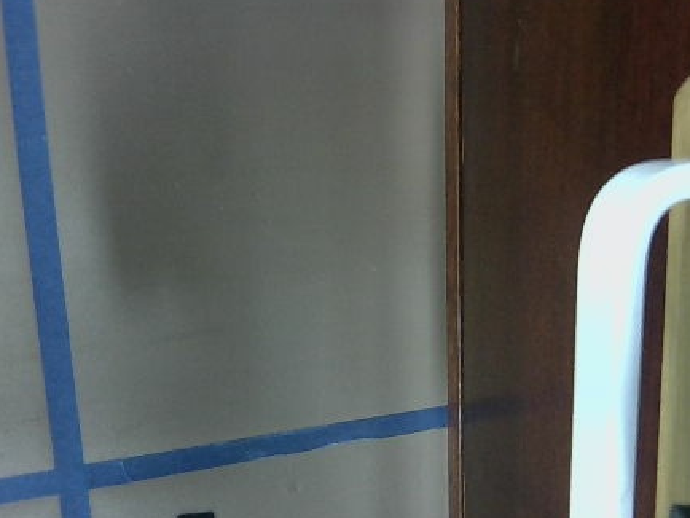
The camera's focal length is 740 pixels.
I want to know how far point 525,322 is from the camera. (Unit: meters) about 0.251 m
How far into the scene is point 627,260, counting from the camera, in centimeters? about 14.3 cm
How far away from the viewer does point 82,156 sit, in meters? about 0.263 m
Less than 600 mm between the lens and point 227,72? yes
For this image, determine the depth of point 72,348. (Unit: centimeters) about 27.1 cm
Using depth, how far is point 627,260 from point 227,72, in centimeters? about 17.7 cm
